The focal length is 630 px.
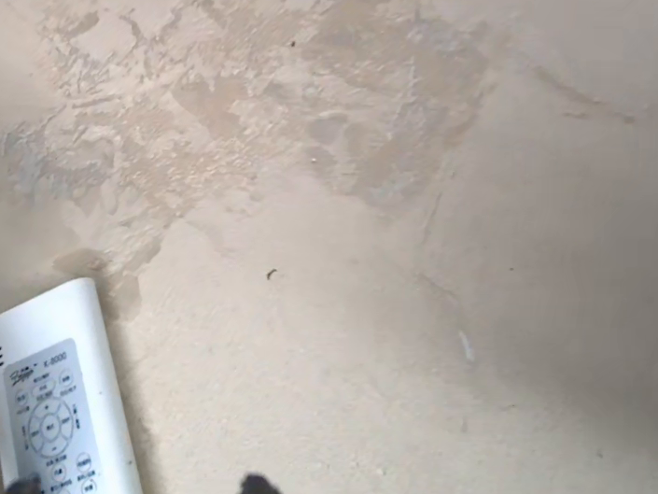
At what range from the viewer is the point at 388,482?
22.9cm

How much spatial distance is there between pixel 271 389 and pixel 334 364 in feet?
0.080

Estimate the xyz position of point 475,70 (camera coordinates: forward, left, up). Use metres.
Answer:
(0.258, -0.051, 0.063)

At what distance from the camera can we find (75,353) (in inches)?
9.44

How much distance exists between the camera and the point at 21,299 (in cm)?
26.5

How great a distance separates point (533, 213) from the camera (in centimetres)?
24.3

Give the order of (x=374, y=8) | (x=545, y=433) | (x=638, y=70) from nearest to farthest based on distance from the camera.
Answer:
(x=545, y=433) → (x=638, y=70) → (x=374, y=8)

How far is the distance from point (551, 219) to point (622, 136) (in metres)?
0.035

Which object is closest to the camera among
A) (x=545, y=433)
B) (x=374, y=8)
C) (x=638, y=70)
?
(x=545, y=433)

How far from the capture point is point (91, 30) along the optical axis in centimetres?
29.5

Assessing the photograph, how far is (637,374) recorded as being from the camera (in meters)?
0.228

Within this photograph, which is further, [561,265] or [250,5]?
[250,5]

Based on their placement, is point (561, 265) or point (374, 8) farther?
point (374, 8)

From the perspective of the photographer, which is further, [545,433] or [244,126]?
[244,126]

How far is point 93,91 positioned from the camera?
28.6cm

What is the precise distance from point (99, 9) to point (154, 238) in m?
0.124

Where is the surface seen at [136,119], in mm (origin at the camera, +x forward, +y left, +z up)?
(278, 88, 55)

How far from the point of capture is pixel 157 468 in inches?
9.44

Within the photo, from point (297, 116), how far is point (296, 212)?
0.039m

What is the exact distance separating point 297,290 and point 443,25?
0.113 metres

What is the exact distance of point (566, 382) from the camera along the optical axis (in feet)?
0.754

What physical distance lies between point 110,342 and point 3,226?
8.2cm

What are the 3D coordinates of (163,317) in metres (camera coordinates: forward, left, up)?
(0.253, 0.067, -0.027)
